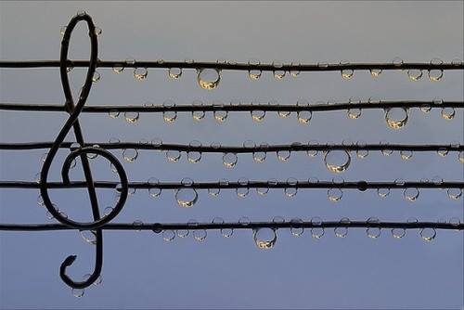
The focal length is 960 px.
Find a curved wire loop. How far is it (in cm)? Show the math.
Location: (81, 154)
Opposite edges: (77, 15), (84, 286)
Span in pixels = √((84 − 77)² + (286 − 15)²) = 271 px
Actual span ≈ 4.7 cm
Depth = focal length × actual span ÷ span in pixels = 960 × 4.7 ÷ 271 = 16.6 cm
